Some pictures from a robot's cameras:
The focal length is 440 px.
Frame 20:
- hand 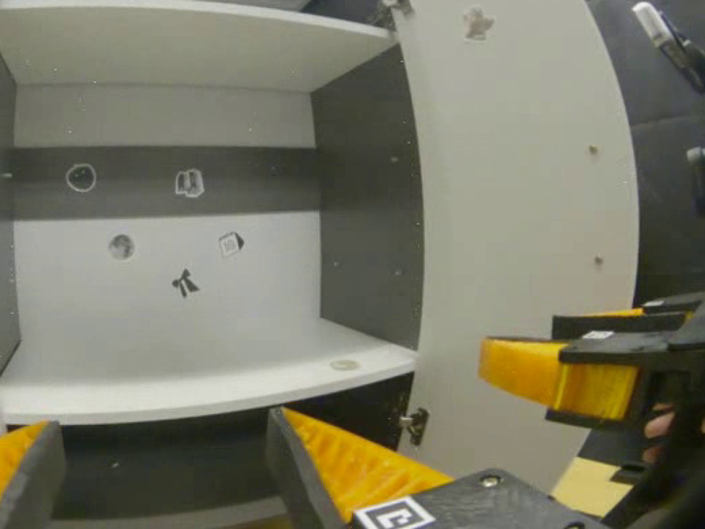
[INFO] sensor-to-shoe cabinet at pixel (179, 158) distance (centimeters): 62
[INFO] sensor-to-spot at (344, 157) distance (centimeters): 70
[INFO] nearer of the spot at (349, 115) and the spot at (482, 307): spot at (482, 307)
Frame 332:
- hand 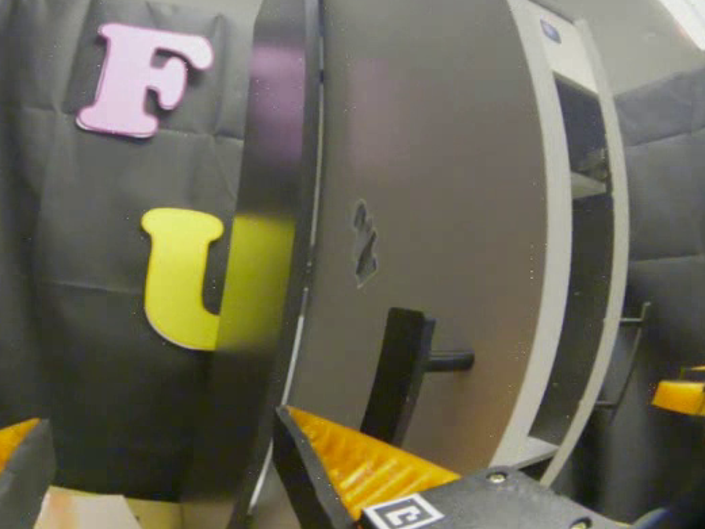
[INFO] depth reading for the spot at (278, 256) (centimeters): 51
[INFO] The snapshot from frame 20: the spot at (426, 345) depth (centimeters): 59
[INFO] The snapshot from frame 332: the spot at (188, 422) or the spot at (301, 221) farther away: spot at (188, 422)
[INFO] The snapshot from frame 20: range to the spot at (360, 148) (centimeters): 67
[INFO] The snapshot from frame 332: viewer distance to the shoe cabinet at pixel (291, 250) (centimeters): 47
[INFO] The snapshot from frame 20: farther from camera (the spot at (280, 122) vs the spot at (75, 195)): spot at (280, 122)
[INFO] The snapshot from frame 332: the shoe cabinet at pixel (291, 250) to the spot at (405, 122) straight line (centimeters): 21
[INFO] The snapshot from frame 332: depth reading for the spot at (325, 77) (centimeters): 49
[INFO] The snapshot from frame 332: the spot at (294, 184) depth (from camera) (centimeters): 49
